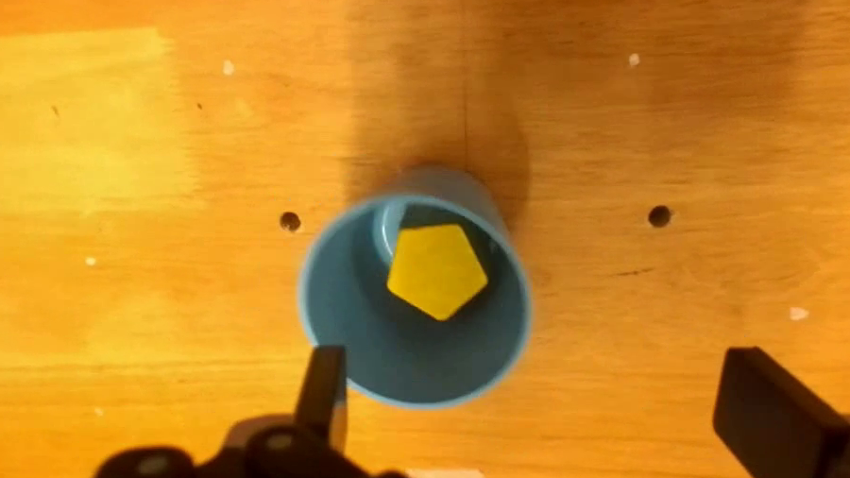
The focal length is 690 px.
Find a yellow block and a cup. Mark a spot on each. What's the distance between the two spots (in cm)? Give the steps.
Yellow block: pixel (438, 278), depth ≈ 26.6 cm
Cup: pixel (426, 363), depth ≈ 27.1 cm
Difference in the image plane ≈ 3.3 cm
Depth difference = 27.1 − 26.6 = 0.5 cm
Distance = √(difference in the image plane² + depth difference²) = √(3.3² + 0.5²) = 3.3 cm
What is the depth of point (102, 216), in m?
0.337
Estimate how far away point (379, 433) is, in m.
0.361
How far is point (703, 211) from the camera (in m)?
0.290
